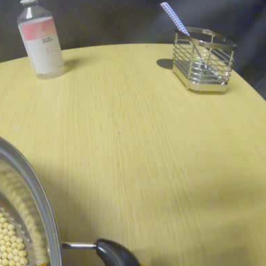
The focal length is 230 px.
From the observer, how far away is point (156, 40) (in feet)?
1.767

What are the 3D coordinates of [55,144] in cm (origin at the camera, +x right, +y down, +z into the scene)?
(-9.0, 1.3, 24.6)

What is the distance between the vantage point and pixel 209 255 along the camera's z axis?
152 mm

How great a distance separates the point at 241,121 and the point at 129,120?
0.544 ft

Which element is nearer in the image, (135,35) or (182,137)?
(182,137)

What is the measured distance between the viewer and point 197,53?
322mm

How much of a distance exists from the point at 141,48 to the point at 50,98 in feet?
0.961

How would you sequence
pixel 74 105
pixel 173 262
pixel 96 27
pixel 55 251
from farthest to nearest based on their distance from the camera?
pixel 96 27 > pixel 74 105 > pixel 173 262 > pixel 55 251

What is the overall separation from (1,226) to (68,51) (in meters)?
0.473

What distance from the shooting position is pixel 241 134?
27.6 centimetres

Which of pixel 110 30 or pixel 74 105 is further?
pixel 110 30

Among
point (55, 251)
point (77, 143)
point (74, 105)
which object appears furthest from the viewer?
point (74, 105)

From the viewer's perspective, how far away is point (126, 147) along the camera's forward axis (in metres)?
0.244

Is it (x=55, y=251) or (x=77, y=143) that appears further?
(x=77, y=143)

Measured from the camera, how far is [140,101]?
12.49 inches

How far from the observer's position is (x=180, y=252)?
0.154 metres

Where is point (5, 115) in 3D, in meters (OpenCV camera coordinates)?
(-0.188, -0.039, 0.292)

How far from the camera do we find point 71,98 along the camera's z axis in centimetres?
32.1

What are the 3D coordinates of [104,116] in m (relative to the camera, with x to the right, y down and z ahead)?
(-0.037, -0.026, 0.288)

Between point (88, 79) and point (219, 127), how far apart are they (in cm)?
23.0

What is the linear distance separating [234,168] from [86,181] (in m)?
0.166

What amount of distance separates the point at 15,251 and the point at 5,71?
0.451m

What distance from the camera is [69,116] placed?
287mm
